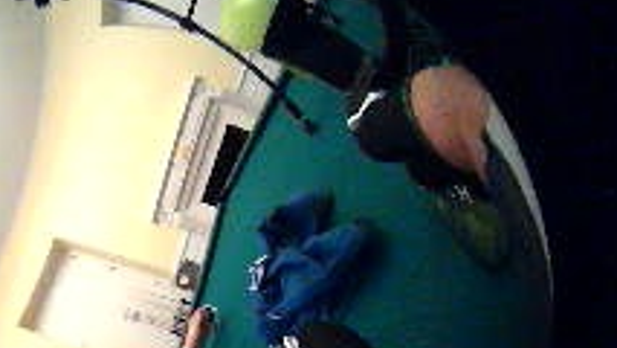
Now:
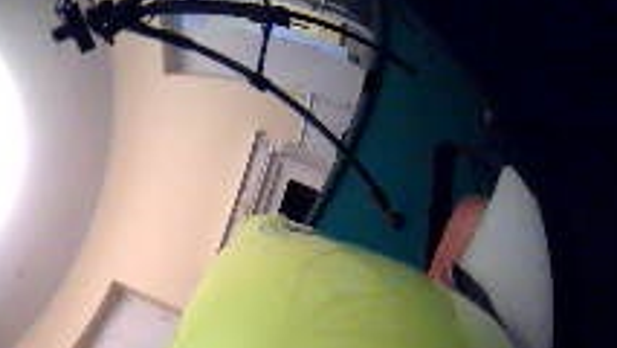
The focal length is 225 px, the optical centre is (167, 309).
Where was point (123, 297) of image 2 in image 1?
[66, 254]
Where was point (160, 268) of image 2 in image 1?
[102, 219]
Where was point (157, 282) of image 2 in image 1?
[101, 234]
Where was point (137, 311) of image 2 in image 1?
[83, 266]
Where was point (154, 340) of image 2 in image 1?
[105, 292]
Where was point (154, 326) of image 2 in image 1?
[103, 278]
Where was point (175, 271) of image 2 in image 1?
[117, 220]
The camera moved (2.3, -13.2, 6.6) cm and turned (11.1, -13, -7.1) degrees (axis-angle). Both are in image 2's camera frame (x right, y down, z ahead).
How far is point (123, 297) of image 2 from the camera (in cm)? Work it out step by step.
Same point in image 1: (66, 254)
Lens distortion: too large to triangulate
Depth ≈ 349.0 cm
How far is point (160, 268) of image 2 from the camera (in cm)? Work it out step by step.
Same point in image 1: (102, 219)
Lens distortion: too large to triangulate
Depth ≈ 318.7 cm
